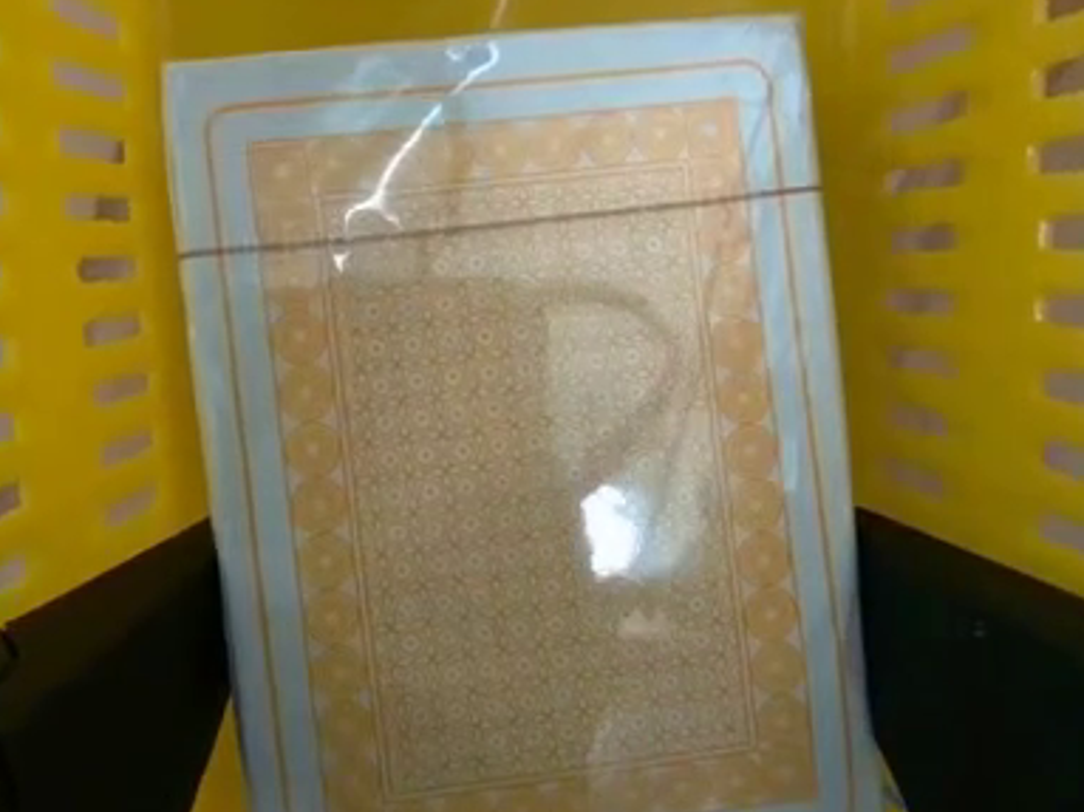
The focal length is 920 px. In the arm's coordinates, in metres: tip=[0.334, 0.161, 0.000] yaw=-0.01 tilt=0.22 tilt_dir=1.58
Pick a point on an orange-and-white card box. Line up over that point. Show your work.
Orange-and-white card box: pixel (513, 437)
Spot straight below the gripper: (536, 548)
Offset right in the picture ≈ -0.004 m
Offset up in the picture ≈ 0.017 m
Picture right, in the arm's axes = (cos(yaw), sin(yaw)) = (cos(-0.01), sin(-0.01)) = (1.000, -0.010)
Picture up, in the arm's axes = (-sin(yaw), cos(yaw)) = (0.010, 1.000)
Move = offset right × picture right + offset up × picture up = -0.004 × (1.000, -0.010) + 0.017 × (0.010, 1.000) = (-0.004, 0.017) m
Target = tip + move = (0.334, 0.161) + (-0.004, 0.017) = (0.330, 0.178) m
Length of the move = √((-0.004)² + 0.017²) = 0.017 m
Lined up already (within 0.02 m)? 0.017 < 0.02, so yes
